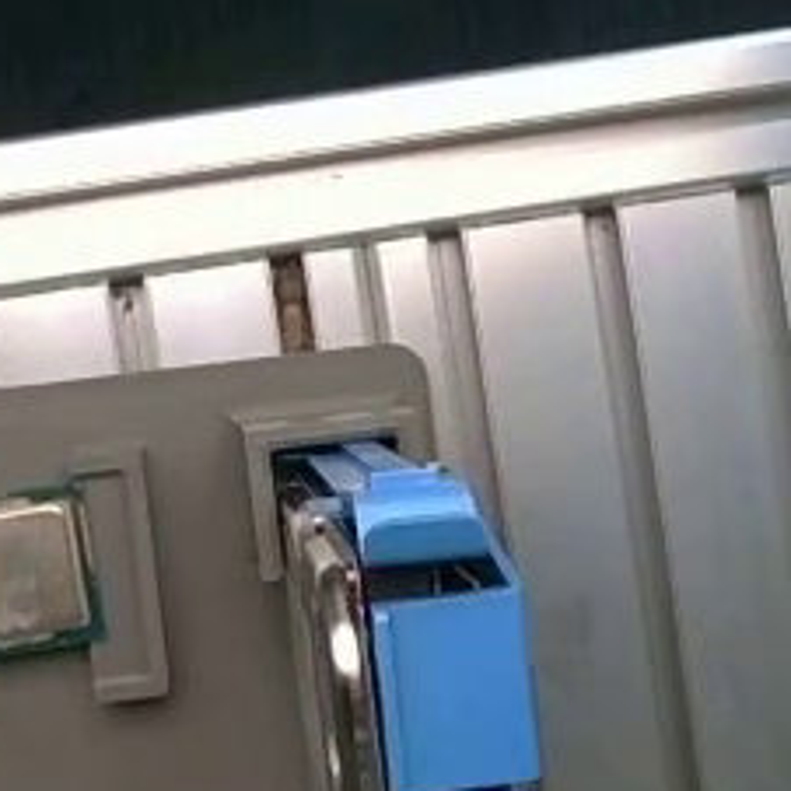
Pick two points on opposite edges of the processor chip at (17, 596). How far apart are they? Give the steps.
Physical size ≈ 3.7 cm
Endpoints: (2, 498), (26, 654)
Size in pixels = sqrt((26 - 2)^2 + (654 - 498)^2) = 158 px
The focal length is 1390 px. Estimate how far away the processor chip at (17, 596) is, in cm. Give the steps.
Depth = focal length * physical size / size in pixels = 1390 * 3.7 / 158 = 32.6 cm
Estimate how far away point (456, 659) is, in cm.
18.5
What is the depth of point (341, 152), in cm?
34.7
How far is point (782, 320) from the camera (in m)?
0.352
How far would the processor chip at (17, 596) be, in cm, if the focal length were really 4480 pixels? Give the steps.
Depth = focal length * physical size / size in pixels = 4480 * 3.7 / 158 = 104.9 cm
